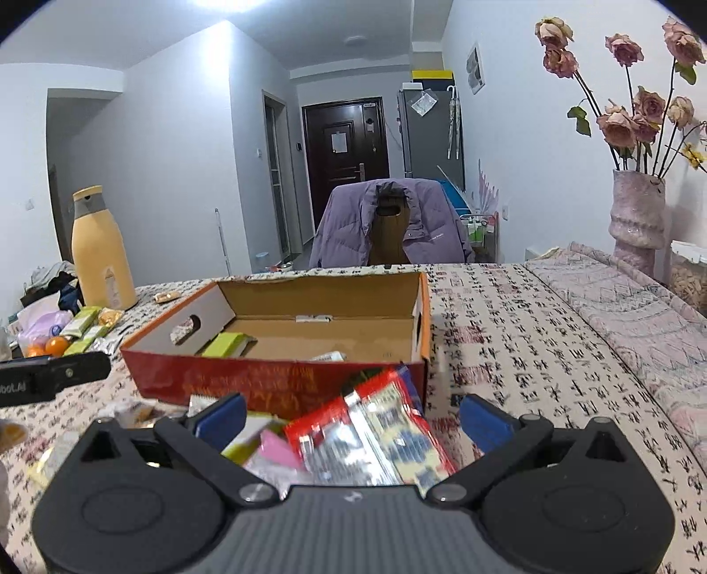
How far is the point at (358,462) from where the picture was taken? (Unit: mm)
168

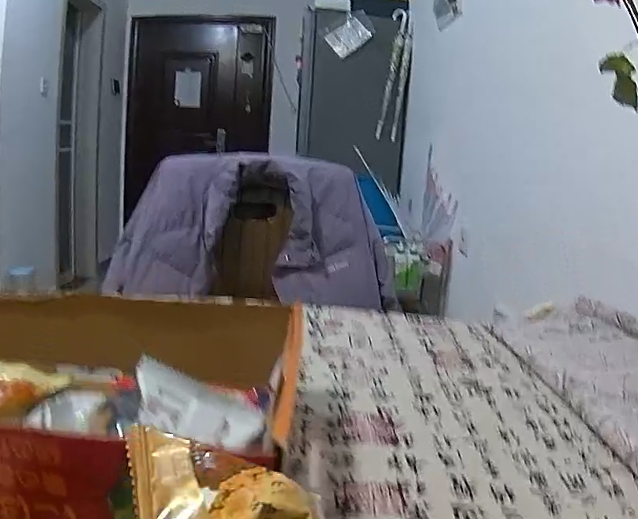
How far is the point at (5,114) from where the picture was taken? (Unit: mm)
2580

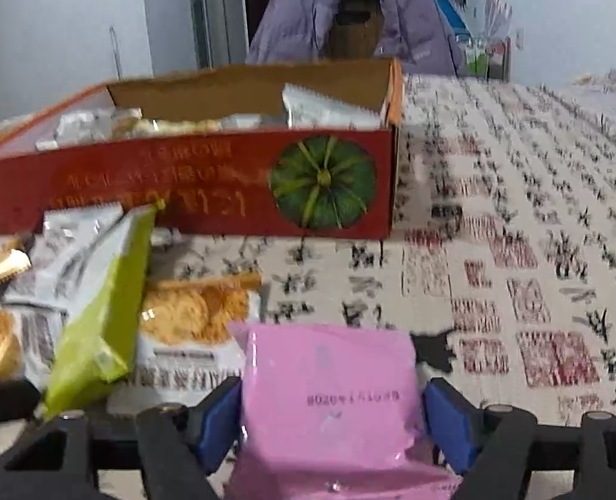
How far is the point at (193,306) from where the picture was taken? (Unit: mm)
221

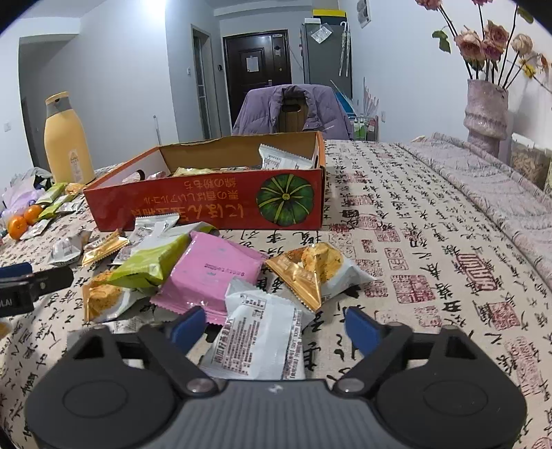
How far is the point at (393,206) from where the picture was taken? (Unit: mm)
318

